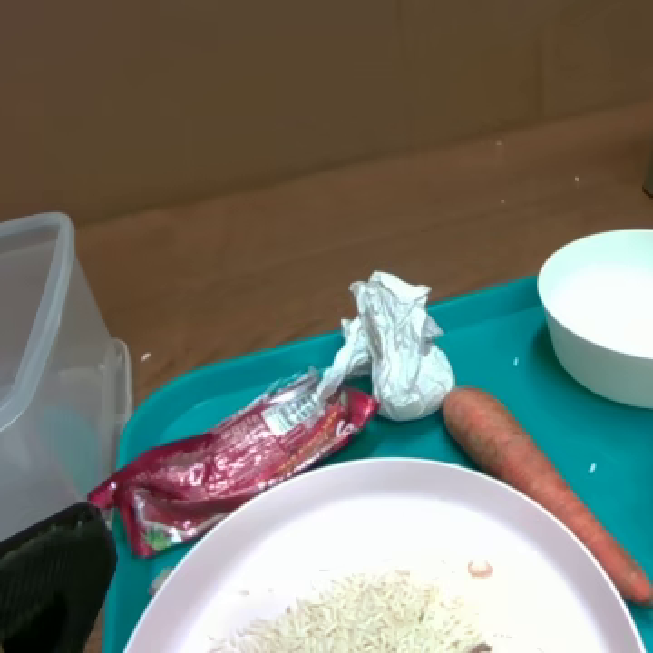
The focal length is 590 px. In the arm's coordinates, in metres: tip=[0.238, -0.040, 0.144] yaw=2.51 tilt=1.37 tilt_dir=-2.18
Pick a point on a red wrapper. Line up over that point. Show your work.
Red wrapper: at (196, 477)
Going straight down, the gripper lands: below the picture
Gap right in the picture ≈ -0.105 m
Gap up in the picture ≈ 0.118 m
Picture right, in the arm's axes = (cos(yaw), sin(yaw)) = (cos(2.51), sin(2.51)) = (-0.807, 0.590)
Picture up, in the arm's axes = (-sin(yaw), cos(yaw)) = (-0.590, -0.807)
Move = gap right × picture right + gap up × picture up = -0.105 × (-0.807, 0.590) + 0.118 × (-0.590, -0.807) = (0.015, -0.157) m
Goal = tip + move = (0.238, -0.040) + (0.015, -0.157) = (0.253, -0.197) m
Distance to move = √(0.015² + (-0.157)²) = 0.158 m
Lined up before the move (within 0.02 m)? 0.158 ≥ 0.02, so no
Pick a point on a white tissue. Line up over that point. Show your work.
White tissue: at (389, 350)
Going straight down, the gripper lands: below the picture
Gap right in the picture ≈ -0.014 m
Gap up in the picture ≈ 0.175 m
Picture right, in the arm's axes = (cos(yaw), sin(yaw)) = (cos(2.51), sin(2.51)) = (-0.807, 0.590)
Picture up, in the arm's axes = (-sin(yaw), cos(yaw)) = (-0.590, -0.807)
Move = gap right × picture right + gap up × picture up = -0.014 × (-0.807, 0.590) + 0.175 × (-0.590, -0.807) = (-0.092, -0.149) m
Goal = tip + move = (0.238, -0.040) + (-0.092, -0.149) = (0.146, -0.189) m
Distance to move = √((-0.092)² + (-0.149)²) = 0.175 m
Lined up before the move (within 0.02 m)? 0.175 ≥ 0.02, so no
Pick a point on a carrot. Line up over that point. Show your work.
Carrot: at (490, 436)
Going straight down, the gripper lands: below the picture
Gap right in the picture ≈ 0.031 m
Gap up in the picture ≈ 0.130 m
Picture right, in the arm's axes = (cos(yaw), sin(yaw)) = (cos(2.51), sin(2.51)) = (-0.807, 0.590)
Picture up, in the arm's axes = (-sin(yaw), cos(yaw)) = (-0.590, -0.807)
Move = gap right × picture right + gap up × picture up = 0.031 × (-0.807, 0.590) + 0.130 × (-0.590, -0.807) = (-0.102, -0.087) m
Goal = tip + move = (0.238, -0.040) + (-0.102, -0.087) = (0.136, -0.127) m
Distance to move = √((-0.102)² + (-0.087)²) = 0.134 m
Lined up before the move (within 0.02 m)? 0.134 ≥ 0.02, so no
